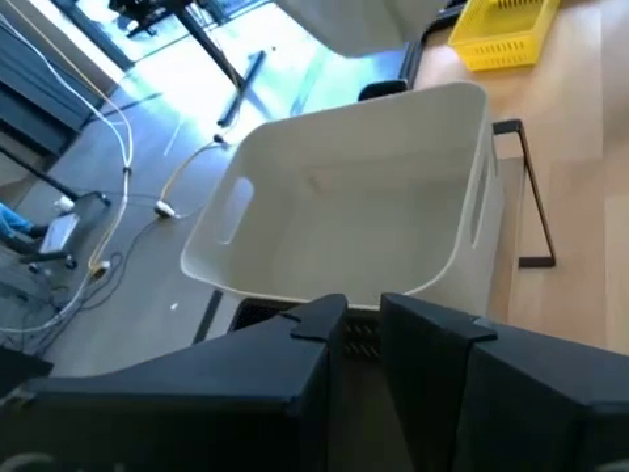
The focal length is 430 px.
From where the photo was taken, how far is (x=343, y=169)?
0.368 meters

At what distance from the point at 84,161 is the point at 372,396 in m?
3.871

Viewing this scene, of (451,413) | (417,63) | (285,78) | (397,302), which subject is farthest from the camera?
(285,78)

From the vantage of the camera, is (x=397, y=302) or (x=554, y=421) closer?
(x=554, y=421)

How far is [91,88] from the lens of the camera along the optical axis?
3.848m

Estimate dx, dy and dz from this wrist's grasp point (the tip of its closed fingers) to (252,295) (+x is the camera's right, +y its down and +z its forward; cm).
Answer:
(-5.2, 1.8, 16.2)

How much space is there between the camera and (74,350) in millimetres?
2086

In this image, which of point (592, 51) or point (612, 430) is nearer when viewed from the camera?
point (612, 430)

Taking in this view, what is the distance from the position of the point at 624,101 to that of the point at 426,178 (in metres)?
0.300

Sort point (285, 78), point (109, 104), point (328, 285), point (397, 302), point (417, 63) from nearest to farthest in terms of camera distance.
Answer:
point (397, 302), point (328, 285), point (417, 63), point (285, 78), point (109, 104)

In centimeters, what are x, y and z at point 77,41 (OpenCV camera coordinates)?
(-205.2, -168.7, 370.1)

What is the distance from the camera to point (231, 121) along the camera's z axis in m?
2.634

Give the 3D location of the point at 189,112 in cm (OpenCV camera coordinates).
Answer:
(-90.0, -89.0, 306.9)

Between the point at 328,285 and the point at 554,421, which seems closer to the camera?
the point at 554,421

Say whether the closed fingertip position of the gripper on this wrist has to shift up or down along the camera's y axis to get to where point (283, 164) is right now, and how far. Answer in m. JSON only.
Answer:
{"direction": "up", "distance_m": 0.083}

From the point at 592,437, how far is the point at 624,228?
43.5 cm

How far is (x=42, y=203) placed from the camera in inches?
130.89

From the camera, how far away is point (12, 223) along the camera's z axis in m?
2.948

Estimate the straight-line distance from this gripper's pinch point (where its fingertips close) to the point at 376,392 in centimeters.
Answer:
18.9

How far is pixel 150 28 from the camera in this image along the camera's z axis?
221.1cm

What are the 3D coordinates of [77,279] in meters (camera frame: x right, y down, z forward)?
(-1.382, 0.257, 2.488)

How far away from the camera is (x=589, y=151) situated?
0.449 m

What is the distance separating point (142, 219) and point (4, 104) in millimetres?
2195

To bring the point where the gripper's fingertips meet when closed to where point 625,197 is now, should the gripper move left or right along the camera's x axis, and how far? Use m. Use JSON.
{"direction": "right", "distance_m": 0.288}

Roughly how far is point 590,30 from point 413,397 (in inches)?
26.08

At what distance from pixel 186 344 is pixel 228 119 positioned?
1485 mm

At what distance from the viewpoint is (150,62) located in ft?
13.571
